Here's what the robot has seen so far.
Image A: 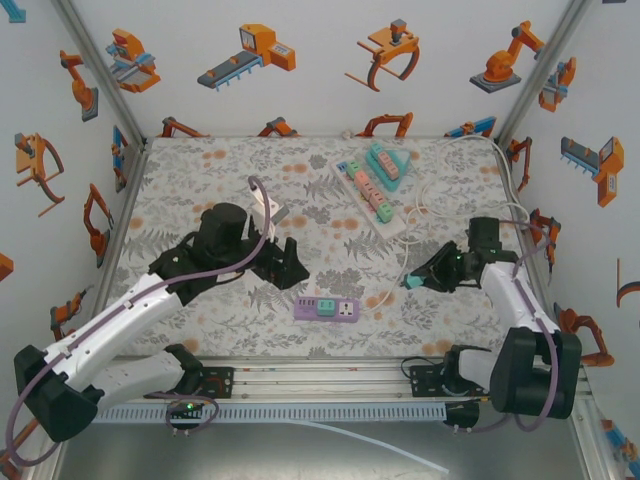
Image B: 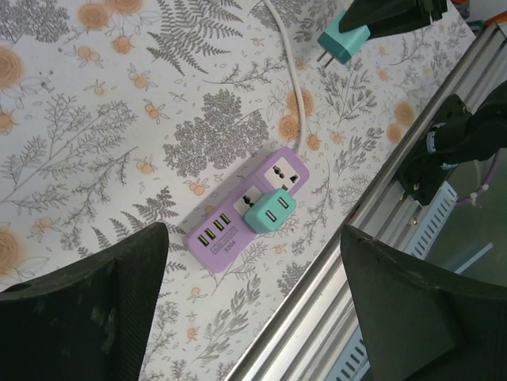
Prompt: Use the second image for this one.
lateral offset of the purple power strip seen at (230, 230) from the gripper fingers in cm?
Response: 2.4 to the left

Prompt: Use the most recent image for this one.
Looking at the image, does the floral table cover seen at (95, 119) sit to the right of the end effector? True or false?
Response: false

